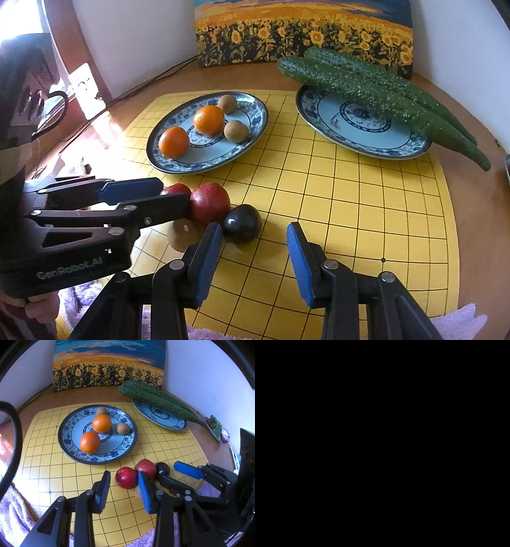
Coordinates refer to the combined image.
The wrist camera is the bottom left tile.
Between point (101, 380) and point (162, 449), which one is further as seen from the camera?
point (101, 380)

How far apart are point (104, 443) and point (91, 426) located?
0.048 meters

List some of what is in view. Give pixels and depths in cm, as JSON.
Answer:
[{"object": "yellow grid mat", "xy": [48, 467], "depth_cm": 12.3}, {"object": "dark plum", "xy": [163, 469], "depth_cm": 13.5}, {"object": "blue-patterned plate", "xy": [67, 423], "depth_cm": 16.7}]

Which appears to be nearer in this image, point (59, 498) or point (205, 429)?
point (59, 498)

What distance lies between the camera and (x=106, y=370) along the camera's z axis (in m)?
0.281

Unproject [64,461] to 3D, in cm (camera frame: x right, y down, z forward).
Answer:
(-9.5, 2.0, 13.7)

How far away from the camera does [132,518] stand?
111 mm

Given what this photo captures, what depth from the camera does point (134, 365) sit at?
294 mm

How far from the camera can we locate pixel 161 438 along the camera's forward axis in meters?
0.207

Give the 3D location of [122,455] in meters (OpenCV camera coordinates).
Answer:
(-0.002, 0.010, 0.146)

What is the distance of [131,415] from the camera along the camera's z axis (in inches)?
9.13

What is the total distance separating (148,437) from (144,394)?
0.117m

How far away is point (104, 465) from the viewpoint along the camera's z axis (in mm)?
148

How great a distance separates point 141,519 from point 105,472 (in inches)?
3.43

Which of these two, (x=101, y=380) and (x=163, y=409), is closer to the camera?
(x=163, y=409)

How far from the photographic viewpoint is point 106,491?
93 millimetres

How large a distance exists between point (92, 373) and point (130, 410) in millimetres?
225

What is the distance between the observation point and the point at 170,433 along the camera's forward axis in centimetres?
22.6
